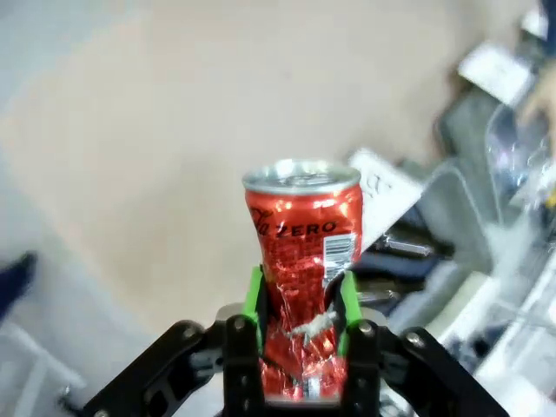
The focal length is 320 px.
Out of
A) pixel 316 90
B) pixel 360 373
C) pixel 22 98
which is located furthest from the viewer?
pixel 316 90

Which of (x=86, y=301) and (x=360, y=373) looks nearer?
(x=360, y=373)

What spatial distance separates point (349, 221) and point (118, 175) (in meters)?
0.26

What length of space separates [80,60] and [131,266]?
226 mm

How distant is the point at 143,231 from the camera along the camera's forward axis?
1.037 feet

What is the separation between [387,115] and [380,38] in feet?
0.33

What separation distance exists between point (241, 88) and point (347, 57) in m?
0.13

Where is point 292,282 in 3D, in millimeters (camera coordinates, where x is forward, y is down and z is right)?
(126, 27, 9)

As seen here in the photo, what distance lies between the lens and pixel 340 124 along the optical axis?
1.142 ft

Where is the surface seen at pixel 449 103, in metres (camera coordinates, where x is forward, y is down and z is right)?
(0.397, -0.166, 0.265)

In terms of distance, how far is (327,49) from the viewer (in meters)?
0.32

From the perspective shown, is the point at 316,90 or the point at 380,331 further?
the point at 316,90

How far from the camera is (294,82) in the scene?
0.32m

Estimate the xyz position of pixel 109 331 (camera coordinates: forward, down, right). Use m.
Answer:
(0.327, 0.139, -0.194)

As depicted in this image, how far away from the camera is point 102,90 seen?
0.27m

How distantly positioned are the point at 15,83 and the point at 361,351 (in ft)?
1.19

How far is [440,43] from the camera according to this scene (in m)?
0.36

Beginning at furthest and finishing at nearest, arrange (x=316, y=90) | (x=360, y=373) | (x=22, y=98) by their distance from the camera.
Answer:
(x=316, y=90), (x=22, y=98), (x=360, y=373)

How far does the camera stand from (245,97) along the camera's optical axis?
0.32 meters

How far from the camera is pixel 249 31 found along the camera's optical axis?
29.3 cm

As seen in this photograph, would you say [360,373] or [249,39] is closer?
[360,373]

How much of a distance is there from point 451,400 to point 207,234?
0.30 m

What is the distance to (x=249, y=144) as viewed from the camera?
33.7cm
